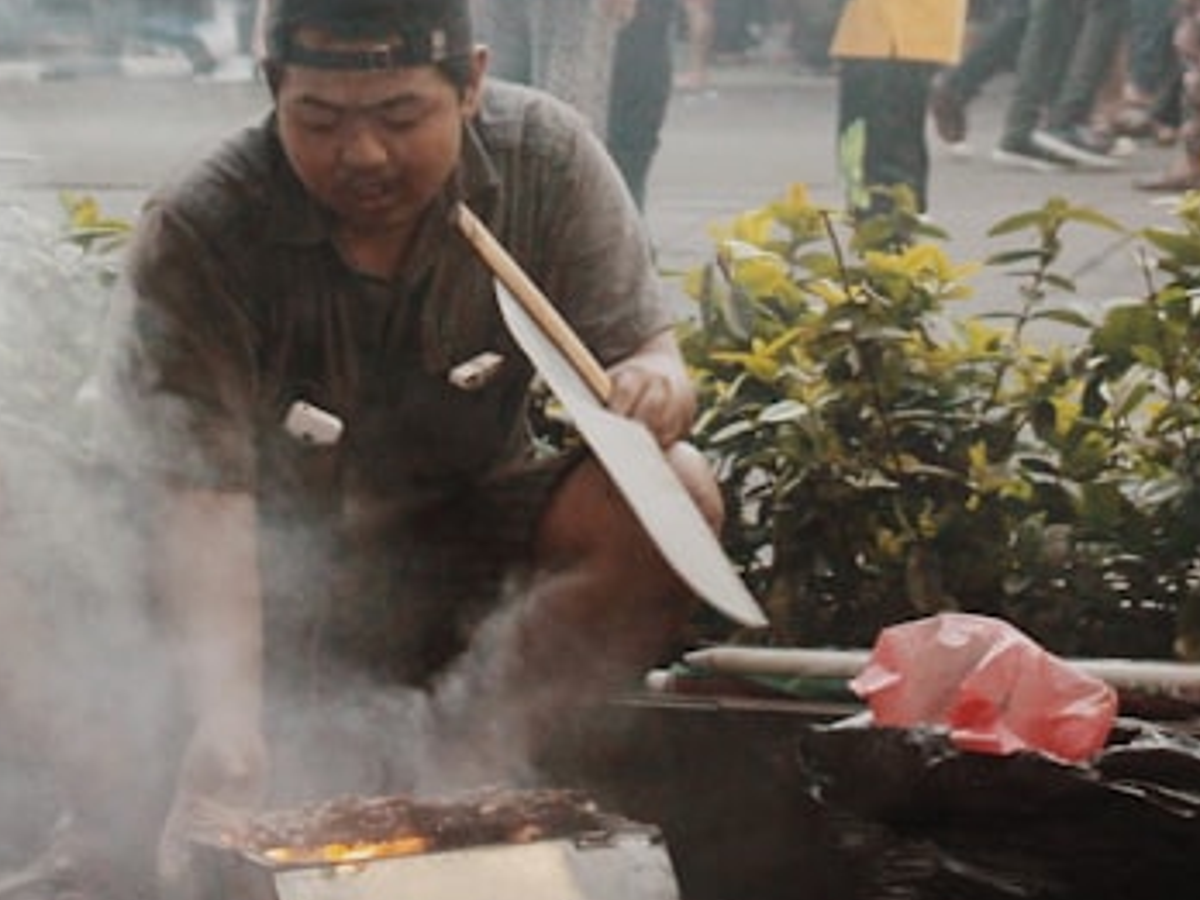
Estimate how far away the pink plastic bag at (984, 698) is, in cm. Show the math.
Edge pixels: (867, 654), (1116, 720)
Physical size ~ 30.2 cm
Apparent size = sqrt((1116 - 867)**2 + (720 - 654)**2) = 258 px
Focal length ~ 3820 px
Distance from the camera = focal length * physical size / apparent size = 3820 * 30.2 / 258 = 447.1 cm
